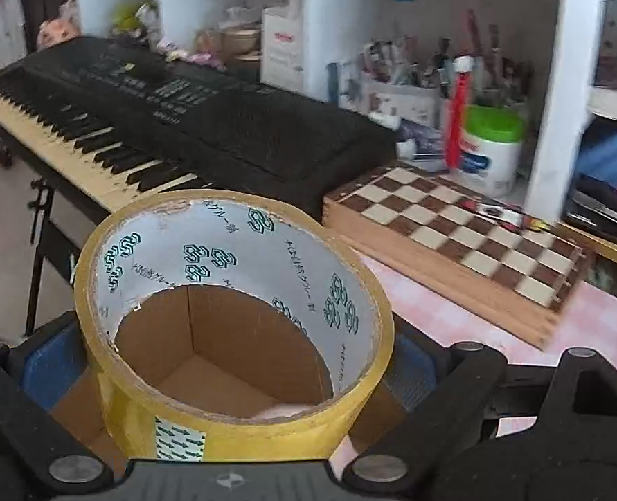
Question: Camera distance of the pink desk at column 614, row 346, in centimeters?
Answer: Looks like 46.3 cm.

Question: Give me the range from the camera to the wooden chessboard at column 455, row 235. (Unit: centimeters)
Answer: Depth: 53.2 cm.

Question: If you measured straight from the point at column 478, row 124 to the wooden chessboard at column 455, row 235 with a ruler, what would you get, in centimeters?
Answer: Looks like 20.4 cm.

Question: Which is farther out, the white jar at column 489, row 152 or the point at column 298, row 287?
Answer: Farther: the white jar at column 489, row 152

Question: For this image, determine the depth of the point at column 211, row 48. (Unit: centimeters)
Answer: 98.9 cm, roughly.

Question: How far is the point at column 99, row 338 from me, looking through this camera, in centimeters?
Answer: 10.2 cm or so.

